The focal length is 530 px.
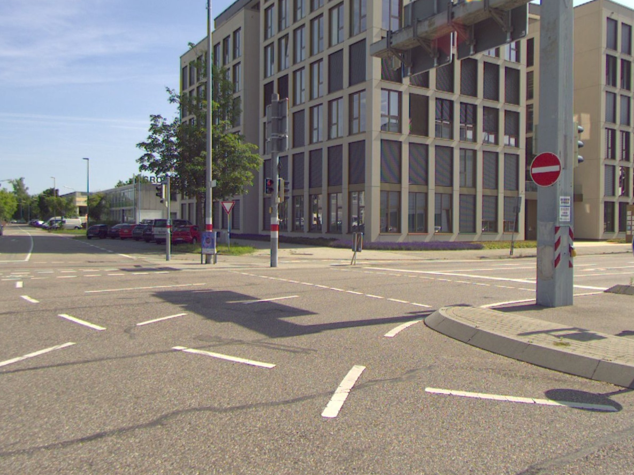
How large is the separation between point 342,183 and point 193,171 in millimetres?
12096

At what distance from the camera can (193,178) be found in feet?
107

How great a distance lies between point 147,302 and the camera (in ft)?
30.0

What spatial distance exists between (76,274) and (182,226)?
23385mm

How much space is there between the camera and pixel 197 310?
8.17m

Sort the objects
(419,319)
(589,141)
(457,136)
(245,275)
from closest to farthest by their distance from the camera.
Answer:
1. (419,319)
2. (245,275)
3. (457,136)
4. (589,141)

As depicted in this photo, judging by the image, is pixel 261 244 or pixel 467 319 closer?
pixel 467 319

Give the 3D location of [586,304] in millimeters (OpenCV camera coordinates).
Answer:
(4600, 1099, 9293)

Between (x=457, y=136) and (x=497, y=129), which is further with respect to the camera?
(x=497, y=129)

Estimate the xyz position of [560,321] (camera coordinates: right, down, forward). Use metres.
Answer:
(3.55, 1.17, 7.94)

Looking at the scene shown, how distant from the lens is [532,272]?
1580cm

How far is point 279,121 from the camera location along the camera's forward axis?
64.8 feet

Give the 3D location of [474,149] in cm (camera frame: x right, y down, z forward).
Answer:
(1271, -691, 4329)

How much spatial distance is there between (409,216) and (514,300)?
30.8m

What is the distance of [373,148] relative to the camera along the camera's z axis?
37.3 metres

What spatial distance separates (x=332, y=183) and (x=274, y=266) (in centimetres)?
2406

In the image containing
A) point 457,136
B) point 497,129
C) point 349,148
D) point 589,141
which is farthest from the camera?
point 589,141

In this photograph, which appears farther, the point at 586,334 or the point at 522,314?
the point at 522,314

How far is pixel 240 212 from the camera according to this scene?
54.4 meters

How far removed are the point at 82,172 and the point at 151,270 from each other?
159 feet

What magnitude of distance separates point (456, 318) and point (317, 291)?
403cm

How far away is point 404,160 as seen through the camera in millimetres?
38951

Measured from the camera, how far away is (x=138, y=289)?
10.6 m
